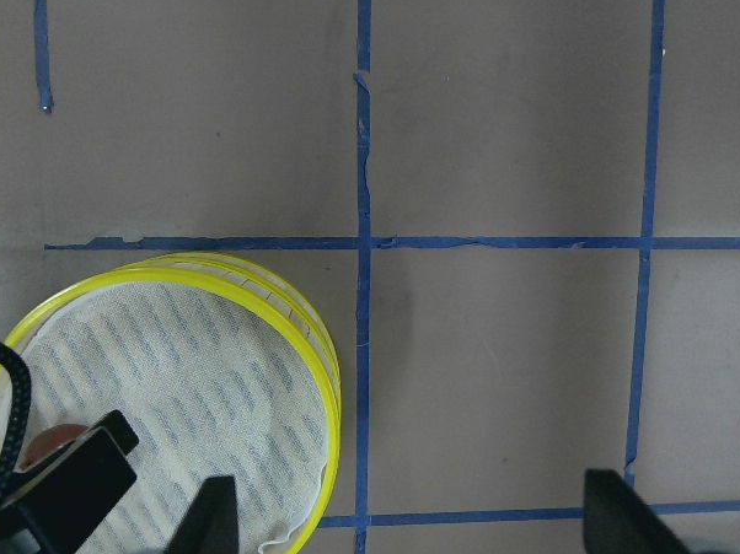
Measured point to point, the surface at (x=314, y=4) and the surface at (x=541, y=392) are 14.2 inches apart.
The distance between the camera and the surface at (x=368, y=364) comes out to 18.5 inches.
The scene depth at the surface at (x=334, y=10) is 17.1 inches.
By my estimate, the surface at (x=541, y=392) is 19.1 inches from the camera.
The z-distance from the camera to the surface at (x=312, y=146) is 17.5 inches.
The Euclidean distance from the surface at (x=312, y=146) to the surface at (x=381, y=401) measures 8.4 inches.
